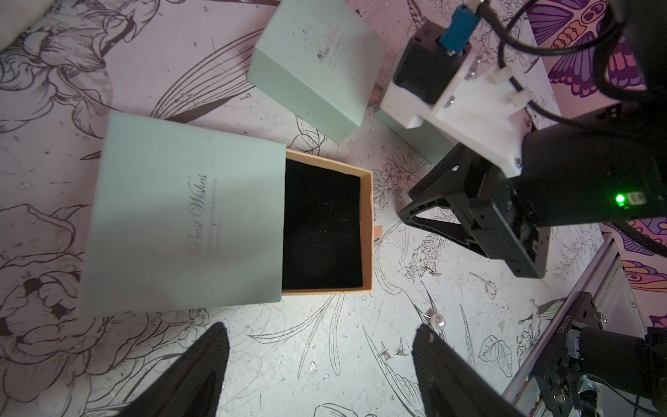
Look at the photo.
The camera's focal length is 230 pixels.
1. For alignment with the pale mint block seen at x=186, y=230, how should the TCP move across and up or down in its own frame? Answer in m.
0.071 metres left; 0.022 metres up
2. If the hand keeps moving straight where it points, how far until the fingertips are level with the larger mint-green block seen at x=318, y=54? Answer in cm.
14.3 centimetres
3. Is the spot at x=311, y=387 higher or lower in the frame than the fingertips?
lower
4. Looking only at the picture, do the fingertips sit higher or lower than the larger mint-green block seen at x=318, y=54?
lower
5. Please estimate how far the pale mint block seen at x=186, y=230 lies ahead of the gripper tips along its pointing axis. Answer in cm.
4.1 centimetres
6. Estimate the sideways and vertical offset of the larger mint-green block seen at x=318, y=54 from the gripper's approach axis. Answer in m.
0.003 metres left; 0.103 metres up
